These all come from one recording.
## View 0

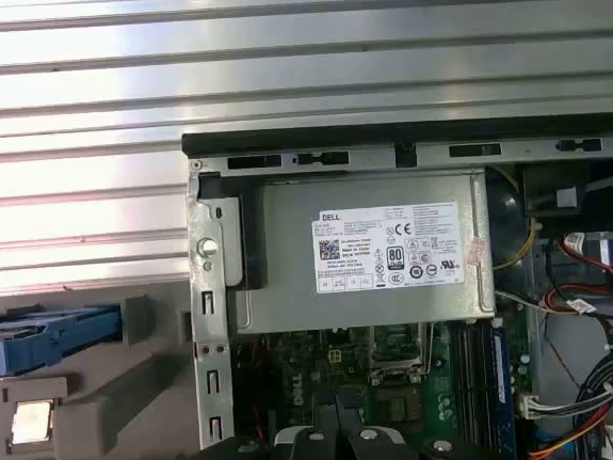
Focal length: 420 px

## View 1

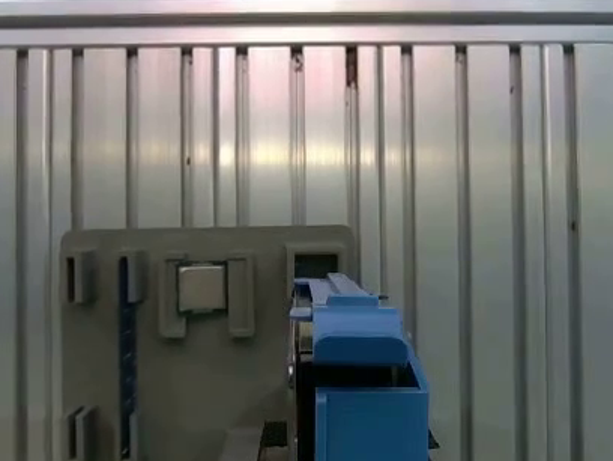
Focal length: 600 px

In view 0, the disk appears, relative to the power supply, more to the left.
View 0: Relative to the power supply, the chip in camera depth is farther.
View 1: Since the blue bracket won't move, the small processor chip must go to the right in the image to meet it.
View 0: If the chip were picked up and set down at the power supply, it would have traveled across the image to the right.
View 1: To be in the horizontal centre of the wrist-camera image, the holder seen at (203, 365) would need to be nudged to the right.
